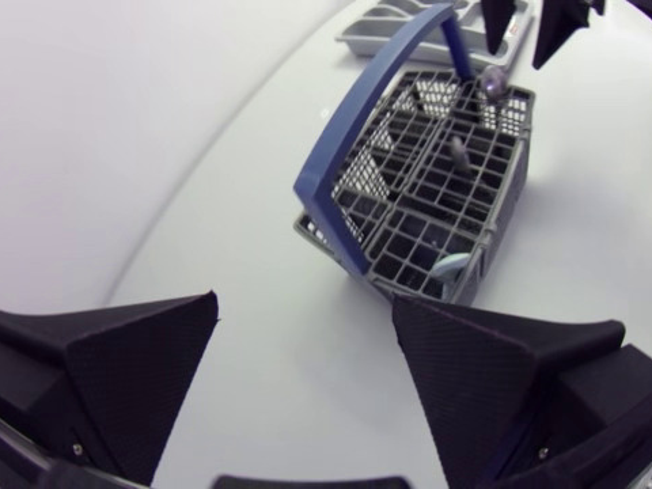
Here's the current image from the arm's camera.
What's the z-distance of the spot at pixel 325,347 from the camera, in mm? 329 millimeters.
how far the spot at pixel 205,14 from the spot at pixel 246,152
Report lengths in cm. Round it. 35 centimeters.
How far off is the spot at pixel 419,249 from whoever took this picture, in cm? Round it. 21 centimeters.
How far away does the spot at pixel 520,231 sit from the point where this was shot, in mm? 283 millimeters.
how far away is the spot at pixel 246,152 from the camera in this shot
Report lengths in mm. 564 millimeters.
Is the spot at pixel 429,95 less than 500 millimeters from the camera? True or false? True.
